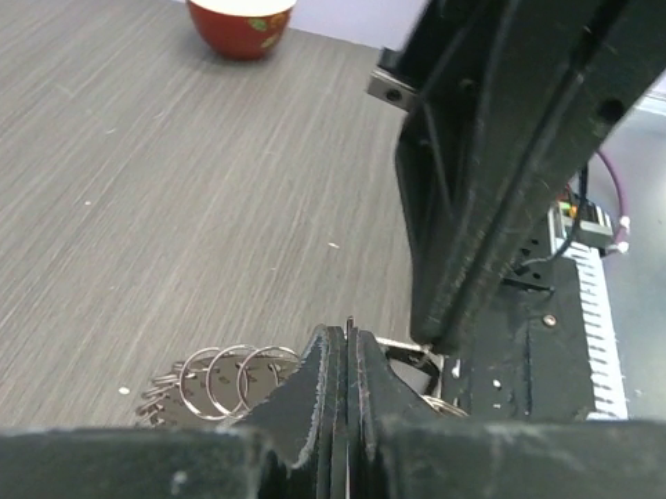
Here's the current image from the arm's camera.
Say whether pixel (141, 201) is located less than 300mm from the camera that shot this. (yes/no)
no

Check if pixel (172, 132) is closer to camera than pixel (489, 314). (yes/no)
no

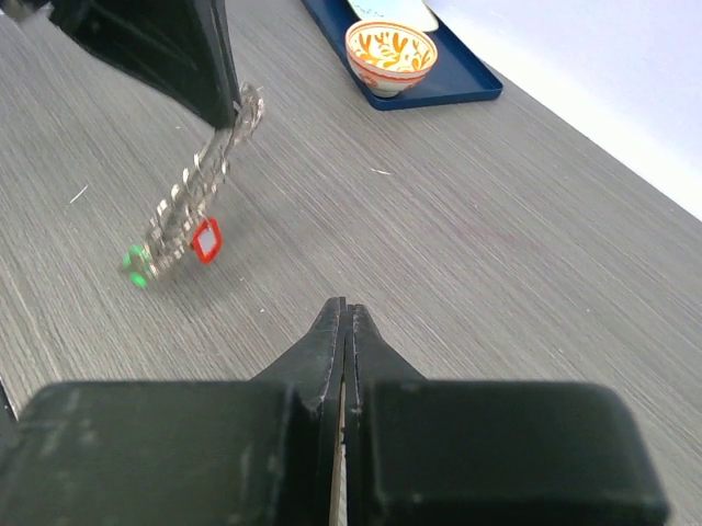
Say whether pixel (374, 319) is located less than 510mm from the camera that shot this. (yes/no)
yes

Check if pixel (80, 84) is closer to camera than pixel (180, 329). (yes/no)
no

